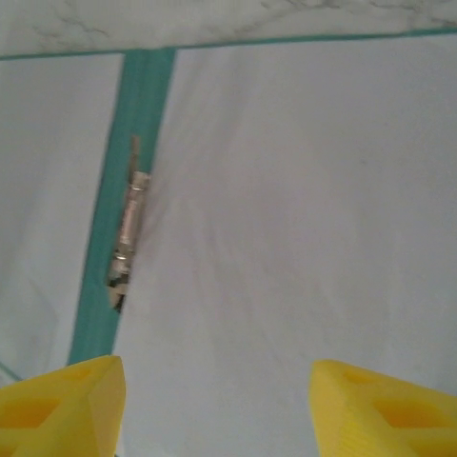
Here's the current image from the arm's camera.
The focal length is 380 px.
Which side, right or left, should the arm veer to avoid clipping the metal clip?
right
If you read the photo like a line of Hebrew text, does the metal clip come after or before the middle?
after
